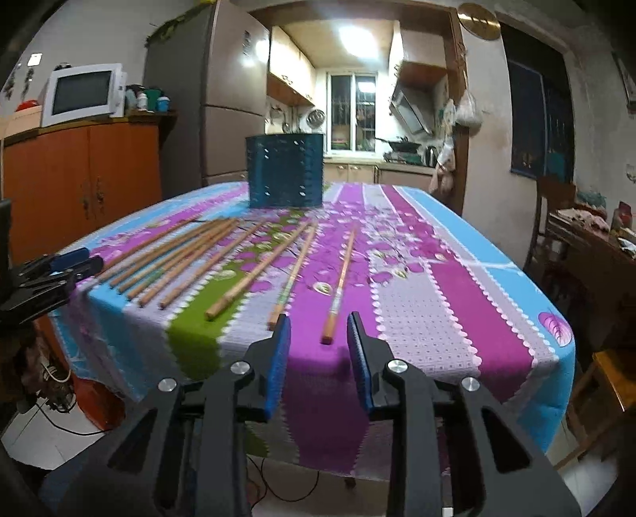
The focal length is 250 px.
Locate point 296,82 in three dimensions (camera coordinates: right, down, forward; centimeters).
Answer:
(-26.4, -209.2, 226.1)

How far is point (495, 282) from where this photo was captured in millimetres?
197

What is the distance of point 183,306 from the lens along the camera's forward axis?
0.163 m

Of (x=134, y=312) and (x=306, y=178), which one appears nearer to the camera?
(x=134, y=312)

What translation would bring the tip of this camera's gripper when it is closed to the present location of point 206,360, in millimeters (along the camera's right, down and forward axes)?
(-74, 27, 9)

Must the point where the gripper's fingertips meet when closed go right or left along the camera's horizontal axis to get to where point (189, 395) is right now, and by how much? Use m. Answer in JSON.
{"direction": "left", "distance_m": 0.043}

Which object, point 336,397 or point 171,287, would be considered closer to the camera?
point 336,397

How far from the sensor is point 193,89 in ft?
2.729

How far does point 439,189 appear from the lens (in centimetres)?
148.2

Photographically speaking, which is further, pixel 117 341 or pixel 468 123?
pixel 468 123

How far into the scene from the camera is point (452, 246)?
279 mm

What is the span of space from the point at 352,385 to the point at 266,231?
0.247 m

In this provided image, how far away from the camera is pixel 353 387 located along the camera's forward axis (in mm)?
119

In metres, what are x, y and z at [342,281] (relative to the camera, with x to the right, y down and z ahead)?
(0.020, 0.015, 0.203)

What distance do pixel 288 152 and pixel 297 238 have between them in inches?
7.35

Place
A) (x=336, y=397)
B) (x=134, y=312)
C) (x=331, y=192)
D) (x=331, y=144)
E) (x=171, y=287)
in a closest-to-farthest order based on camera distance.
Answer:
(x=336, y=397) → (x=134, y=312) → (x=171, y=287) → (x=331, y=192) → (x=331, y=144)

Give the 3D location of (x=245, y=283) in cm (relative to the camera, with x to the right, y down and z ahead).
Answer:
(-6.0, 1.6, 19.1)

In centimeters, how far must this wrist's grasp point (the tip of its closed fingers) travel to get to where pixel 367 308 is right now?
5.2

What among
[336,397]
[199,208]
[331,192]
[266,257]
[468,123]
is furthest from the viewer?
[468,123]

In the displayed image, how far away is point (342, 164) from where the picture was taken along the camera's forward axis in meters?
3.107

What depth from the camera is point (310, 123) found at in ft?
10.815

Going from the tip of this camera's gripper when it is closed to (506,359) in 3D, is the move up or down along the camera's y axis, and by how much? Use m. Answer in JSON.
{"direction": "down", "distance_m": 0.024}

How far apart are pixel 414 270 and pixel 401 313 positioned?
7.3 cm

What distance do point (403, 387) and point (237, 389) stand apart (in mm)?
51

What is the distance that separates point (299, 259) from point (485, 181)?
1620 millimetres

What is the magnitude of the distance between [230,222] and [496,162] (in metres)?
1.686

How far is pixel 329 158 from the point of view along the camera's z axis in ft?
10.539
